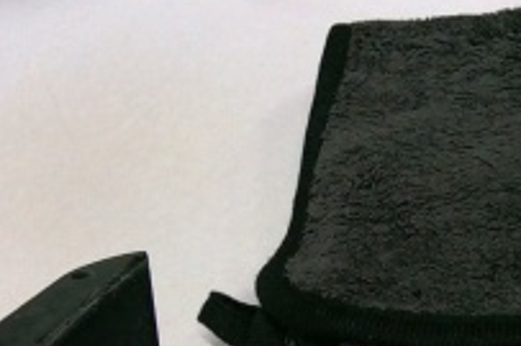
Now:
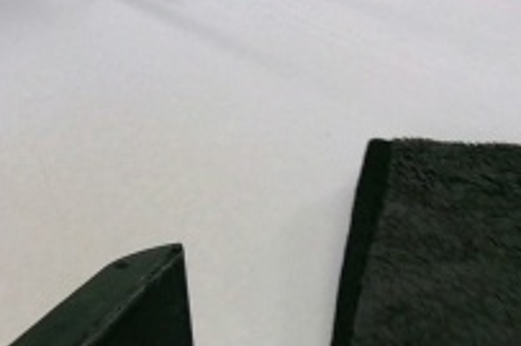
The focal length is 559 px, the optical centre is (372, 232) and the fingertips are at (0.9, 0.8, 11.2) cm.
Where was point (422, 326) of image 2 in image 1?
[374, 160]
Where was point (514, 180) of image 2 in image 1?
[465, 40]
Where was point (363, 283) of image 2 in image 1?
[324, 136]
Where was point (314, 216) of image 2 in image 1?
[291, 106]
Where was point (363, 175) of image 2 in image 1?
[325, 52]
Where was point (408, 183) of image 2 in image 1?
[366, 54]
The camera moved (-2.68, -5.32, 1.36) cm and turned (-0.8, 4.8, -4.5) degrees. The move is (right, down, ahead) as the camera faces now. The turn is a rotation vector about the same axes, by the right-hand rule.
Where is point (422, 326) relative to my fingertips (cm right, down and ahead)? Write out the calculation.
In image 1: (374, 160)
Lens distortion: small
Corrected for the turn = (374, 160) rotated by (0.8, -4.8, 4.5) degrees = (333, 150)
Shift in y = 150 - 326 = -176 px
Pixels from centre = 150 - 232 = -82 px
Depth = (focal length * move down - pixels from centre * move ahead) / shift = (559 * (-5.32) - (-82) * 1.36) / (-176) = (-2973.88 - (-111.52)) / (-176) = -2862.36 / (-176) = 16.3 cm
Right of the camera = (x - centre x) * depth / focal length = (422 - 372) * 16.3 / 559 = 1.5 cm
Down from the camera = (y - centre y) * depth / focal length = (326 - 232) * 16.3 / 559 = 2.7 cm
Offset = (right, down, depth) - fingertips = (1.5, 2.7, 16.3) - (0.9, 0.8, 11.2) = (0.6, 1.9, 5.1) cm
Between the fingers? no
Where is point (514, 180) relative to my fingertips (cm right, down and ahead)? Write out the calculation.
In image 1: (465, 40)
Lens distortion: small
Corrected for the turn = (465, 40) rotated by (0.8, -4.8, 4.5) degrees = (433, 40)
Shift in y = 40 - 180 = -140 px
Pixels from centre = 40 - 232 = -192 px
Depth = (focal length * move down - pixels from centre * move ahead) / shift = (559 * (-5.32) - (-192) * 1.36) / (-140) = (-2973.88 - (-261.12)) / (-140) = -2712.76 / (-140) = 19.4 cm
Right of the camera = (x - centre x) * depth / focal length = (514 - 372) * 19.4 / 559 = 4.9 cm
Down from the camera = (y - centre y) * depth / focal length = (180 - 232) * 19.4 / 559 = -1.8 cm
Offset = (right, down, depth) - fingertips = (4.9, -1.8, 19.4) - (0.9, 0.8, 11.2) = (4.0, -2.6, 8.2) cm
Between the fingers? no
